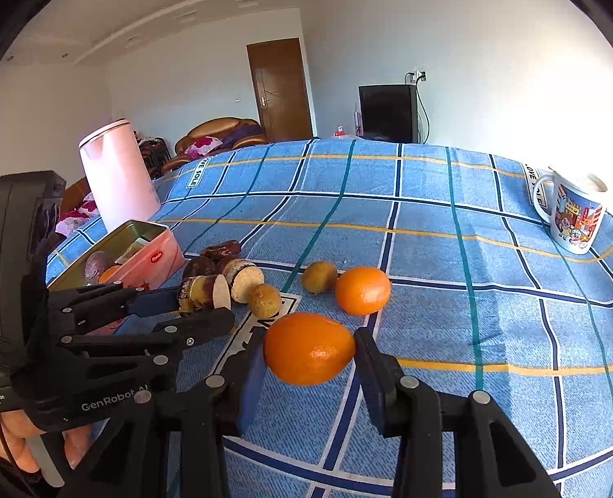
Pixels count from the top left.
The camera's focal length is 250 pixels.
Query: The spot at column 293, row 321 or the spot at column 121, row 168: which one is farther away from the camera? Use a full sentence.
Result: In this photo, of the spot at column 293, row 321 and the spot at column 121, row 168, the more distant one is the spot at column 121, row 168.
Query: Depth reading at the spot at column 417, row 246? Use a full sentence.
Result: The camera is separated from the spot at column 417, row 246 by 23.2 cm.
Query: The spot at column 307, row 450 or the spot at column 383, row 149: which one is nearer the camera? Use a full sentence.
Result: Of the two, the spot at column 307, row 450 and the spot at column 383, row 149, the one nearest the camera is the spot at column 307, row 450.
Query: camera to the spot at column 152, row 298 distance pls
Use a full sentence.
Result: In camera coordinates, the spot at column 152, row 298 has a depth of 14.8 cm.
Query: distance camera the spot at column 187, row 209
Use a full sentence.
Result: The image puts the spot at column 187, row 209 at a depth of 40.5 cm.
